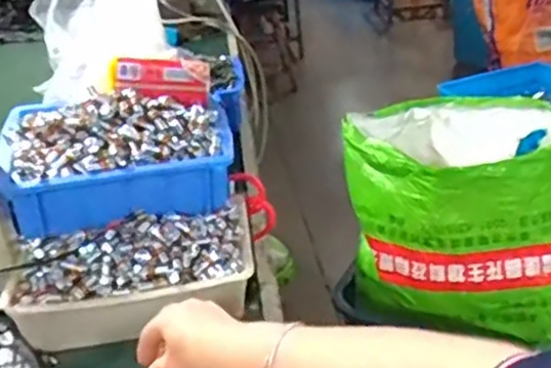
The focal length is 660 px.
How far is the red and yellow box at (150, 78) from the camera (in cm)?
79.1
